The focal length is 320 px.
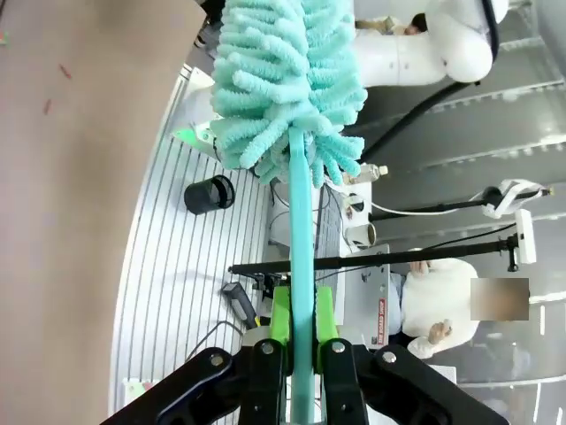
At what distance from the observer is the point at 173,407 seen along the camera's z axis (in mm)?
75

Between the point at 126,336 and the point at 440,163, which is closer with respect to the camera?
the point at 126,336

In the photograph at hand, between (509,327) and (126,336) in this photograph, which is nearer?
(126,336)

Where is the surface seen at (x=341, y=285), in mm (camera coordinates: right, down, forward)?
(204, 239, 1093)

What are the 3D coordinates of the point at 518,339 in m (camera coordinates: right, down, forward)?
(1.749, 0.909, 1.805)

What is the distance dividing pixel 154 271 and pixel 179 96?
46.4 cm

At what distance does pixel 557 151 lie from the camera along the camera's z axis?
6.281ft

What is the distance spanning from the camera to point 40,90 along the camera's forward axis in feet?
1.233

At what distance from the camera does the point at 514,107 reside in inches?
87.10

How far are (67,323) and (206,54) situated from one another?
2060 millimetres

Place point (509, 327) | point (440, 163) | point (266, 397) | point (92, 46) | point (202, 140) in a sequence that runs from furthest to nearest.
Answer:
1. point (440, 163)
2. point (509, 327)
3. point (202, 140)
4. point (92, 46)
5. point (266, 397)

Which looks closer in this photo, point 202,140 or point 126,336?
point 126,336

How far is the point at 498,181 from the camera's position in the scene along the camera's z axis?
221.2 centimetres

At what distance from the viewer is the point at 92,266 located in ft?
1.427

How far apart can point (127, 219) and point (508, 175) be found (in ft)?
8.903

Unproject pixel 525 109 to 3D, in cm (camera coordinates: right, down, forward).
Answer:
(213.8, -95.0, 214.0)

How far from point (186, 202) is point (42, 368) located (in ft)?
1.708

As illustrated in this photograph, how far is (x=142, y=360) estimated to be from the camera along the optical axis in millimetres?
608

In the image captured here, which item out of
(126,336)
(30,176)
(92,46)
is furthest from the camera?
(126,336)

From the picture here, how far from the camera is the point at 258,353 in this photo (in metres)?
0.101

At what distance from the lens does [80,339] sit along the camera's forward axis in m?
0.396

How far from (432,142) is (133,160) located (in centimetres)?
271.8

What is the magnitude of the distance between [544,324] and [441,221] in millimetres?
1205
